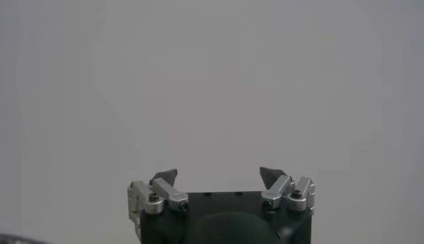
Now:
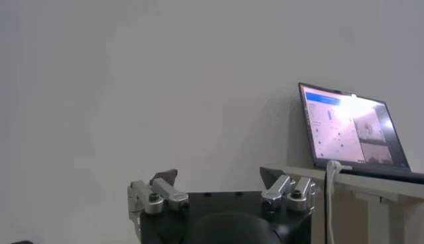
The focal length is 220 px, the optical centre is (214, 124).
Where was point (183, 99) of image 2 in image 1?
[309, 154]
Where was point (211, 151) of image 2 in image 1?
[352, 222]
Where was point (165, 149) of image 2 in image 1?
hidden
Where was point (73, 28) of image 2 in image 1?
[191, 90]
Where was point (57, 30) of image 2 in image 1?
[177, 94]
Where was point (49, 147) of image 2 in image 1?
hidden
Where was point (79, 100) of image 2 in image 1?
[197, 163]
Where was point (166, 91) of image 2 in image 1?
[288, 146]
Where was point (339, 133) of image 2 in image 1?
out of view
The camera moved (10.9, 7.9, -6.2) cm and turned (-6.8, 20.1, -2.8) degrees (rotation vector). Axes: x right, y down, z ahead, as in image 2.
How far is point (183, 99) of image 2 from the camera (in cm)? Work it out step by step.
Same point in image 1: (309, 154)
Lens distortion: small
Corrected for the turn = (309, 154) rotated by (6.8, -20.1, 2.8) degrees = (225, 129)
Shift in x = 225 − 183 = 42 px
Pixels from centre = 225 − 214 = 11 px
Depth = (focal length × move right − pixels from centre × move ahead) / shift = (220 × 10.9 − 11 × (-6.2)) / 42 = (2398 − (-68.2)) / 42 = 2466.2 / 42 = 58.7 cm
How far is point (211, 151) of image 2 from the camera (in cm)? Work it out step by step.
Same point in image 1: (352, 222)
Lens distortion: small
Corrected for the turn = (352, 222) rotated by (6.8, -20.1, 2.8) degrees = (254, 185)
Shift in x = 254 − 211 = 43 px
Pixels from centre = 254 − 214 = 40 px
Depth = (focal length × move right − pixels from centre × move ahead) / shift = (220 × 10.9 − 40 × (-6.2)) / 43 = (2398 − (-248)) / 43 = 2646 / 43 = 61.5 cm
